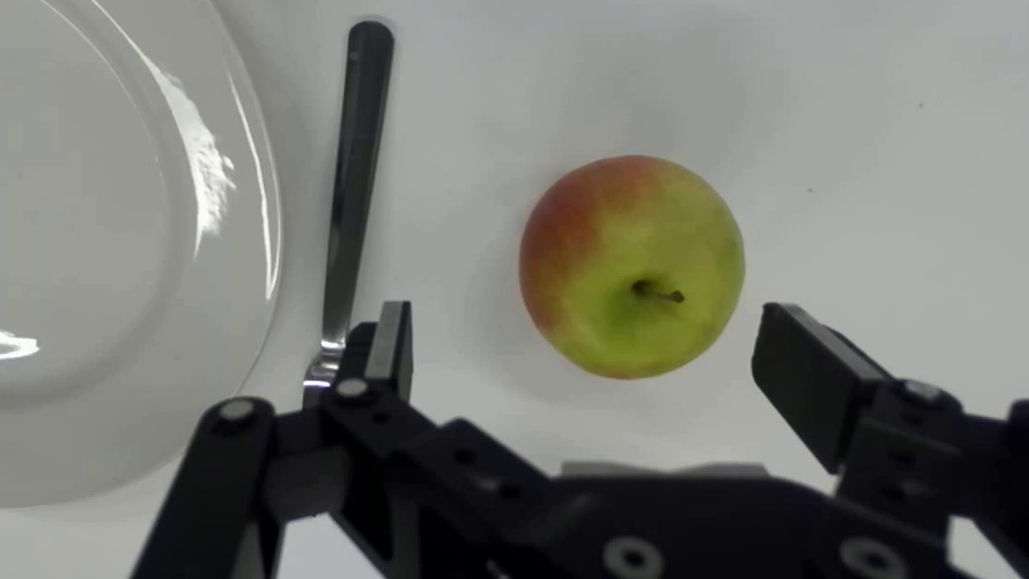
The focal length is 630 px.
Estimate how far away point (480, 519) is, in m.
0.08
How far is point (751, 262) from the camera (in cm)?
24.4
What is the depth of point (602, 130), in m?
0.23
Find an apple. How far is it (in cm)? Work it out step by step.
Location: (619, 238)
Endpoints: (519, 267), (744, 267)
Span in pixels = 744 - 519 = 225 px
Real span ≈ 6.5 cm
Depth = focal length · real span / span in pixels = 630 · 6.5 / 225 = 18.2 cm
